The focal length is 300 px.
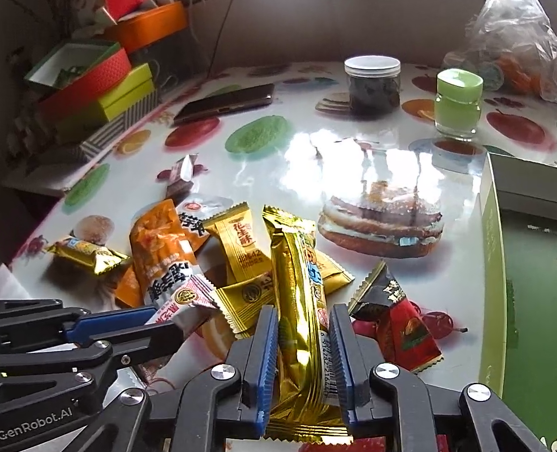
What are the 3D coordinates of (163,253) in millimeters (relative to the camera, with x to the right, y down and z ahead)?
(-88, 21, 219)

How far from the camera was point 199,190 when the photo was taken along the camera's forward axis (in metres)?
0.297

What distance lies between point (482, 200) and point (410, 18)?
1.510ft

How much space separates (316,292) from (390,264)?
0.078m

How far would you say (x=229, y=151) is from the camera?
33.9cm

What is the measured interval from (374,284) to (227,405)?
0.351 ft

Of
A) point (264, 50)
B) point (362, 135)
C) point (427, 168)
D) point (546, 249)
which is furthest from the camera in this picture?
point (264, 50)

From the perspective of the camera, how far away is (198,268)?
213 millimetres

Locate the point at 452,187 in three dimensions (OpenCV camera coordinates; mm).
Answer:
(147, -34, 224)

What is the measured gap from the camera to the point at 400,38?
1.556ft

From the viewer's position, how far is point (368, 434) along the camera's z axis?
63mm

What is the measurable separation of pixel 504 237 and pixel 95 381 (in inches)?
9.93

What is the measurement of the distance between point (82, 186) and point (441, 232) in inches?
18.24

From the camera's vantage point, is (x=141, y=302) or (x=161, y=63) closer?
(x=141, y=302)

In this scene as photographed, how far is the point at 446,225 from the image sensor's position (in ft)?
0.649

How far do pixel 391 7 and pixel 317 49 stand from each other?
0.185m

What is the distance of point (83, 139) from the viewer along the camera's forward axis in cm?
47.5

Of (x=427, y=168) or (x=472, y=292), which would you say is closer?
(x=472, y=292)

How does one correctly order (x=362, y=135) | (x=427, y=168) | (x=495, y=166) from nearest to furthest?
(x=495, y=166) → (x=427, y=168) → (x=362, y=135)

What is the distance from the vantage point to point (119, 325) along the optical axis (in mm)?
147

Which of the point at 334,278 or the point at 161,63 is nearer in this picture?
the point at 334,278

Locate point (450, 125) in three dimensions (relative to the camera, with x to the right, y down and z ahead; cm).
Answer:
(18.1, -10.9, 27.1)

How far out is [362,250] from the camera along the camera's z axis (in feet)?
0.658
